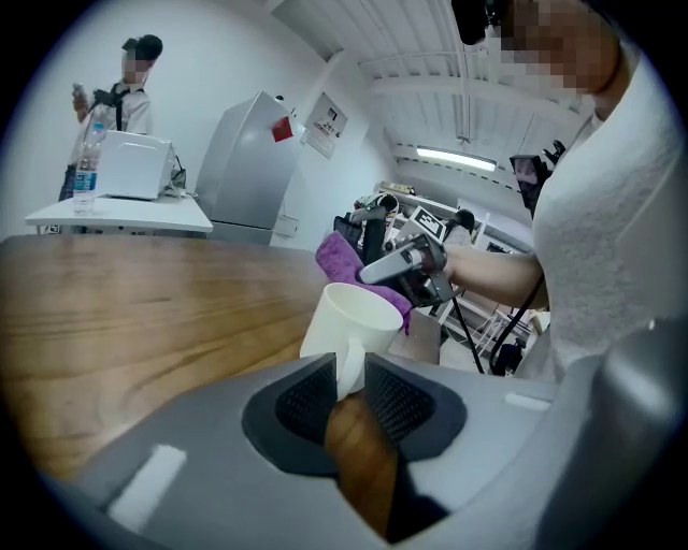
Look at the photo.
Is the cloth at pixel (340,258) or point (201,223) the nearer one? cloth at pixel (340,258)
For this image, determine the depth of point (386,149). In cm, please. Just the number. 275.6
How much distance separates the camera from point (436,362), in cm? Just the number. 26.0
